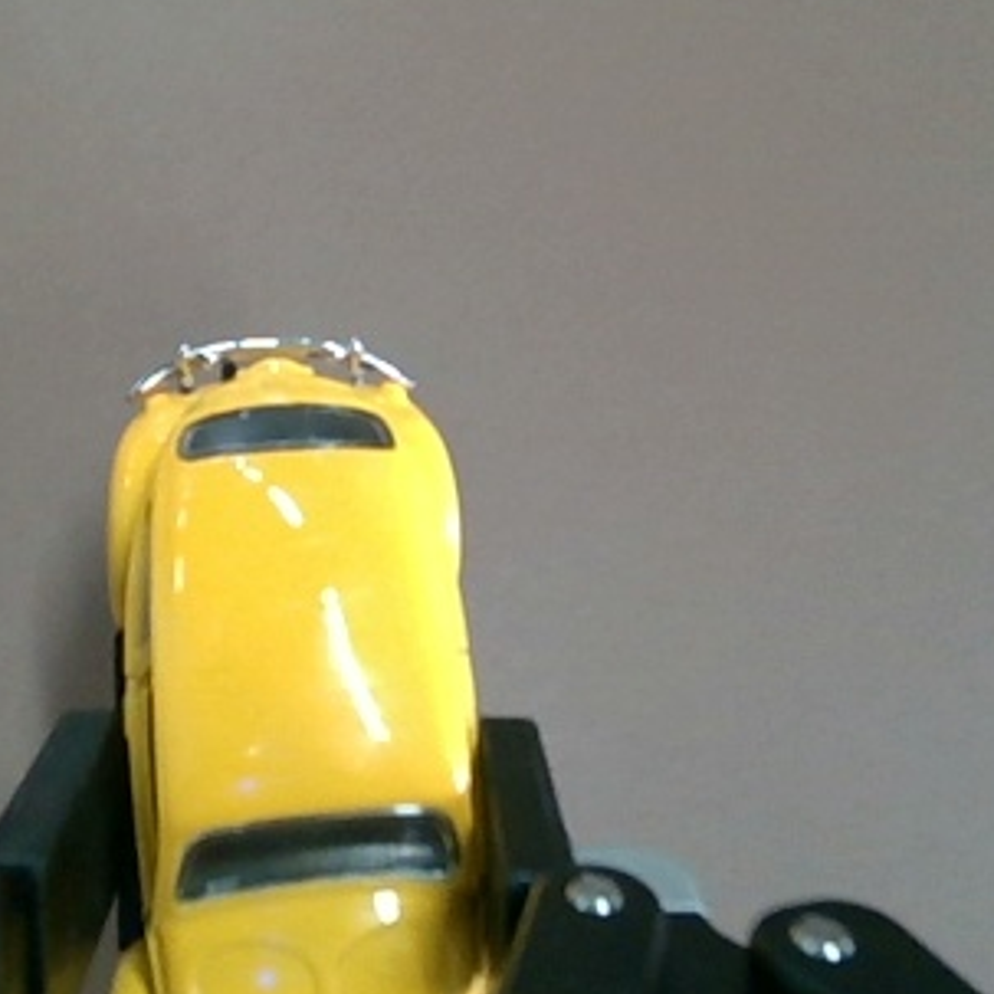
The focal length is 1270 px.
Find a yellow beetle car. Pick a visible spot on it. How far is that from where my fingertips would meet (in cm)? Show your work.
Where the fingertips would meet: at (305, 788), depth ≈ 16.4 cm
Yellow beetle car: at (303, 969), depth ≈ 13.1 cm
Ahead = object depth - fingertip depth = 13.1 - 16.4 = -3.3 cm
Right of the fingertips ≈ 0.2 cm
Down from the fingertips ≈ 0.7 cm
Total distance = sqrt(ahead^2 + right^2 + down^2) = sqrt((-3.3)^2 + 0.2^2 + 0.7^2) = 3.4 cm
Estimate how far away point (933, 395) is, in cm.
26.3
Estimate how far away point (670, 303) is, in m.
0.263
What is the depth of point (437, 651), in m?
0.147
